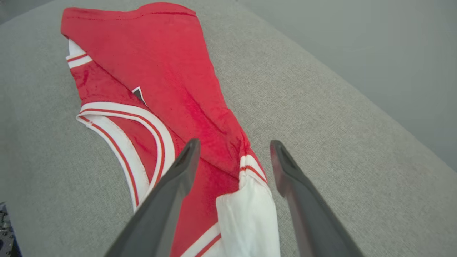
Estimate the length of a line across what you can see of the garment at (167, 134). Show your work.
Real size ≈ 14.3 cm
Opposite edges: (116, 157), (228, 108)
Size in the image = √((228 - 116)² + (157 - 108)²) = 122 px
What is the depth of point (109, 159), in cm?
20.2
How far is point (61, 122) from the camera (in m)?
0.222
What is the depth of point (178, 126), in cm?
20.7
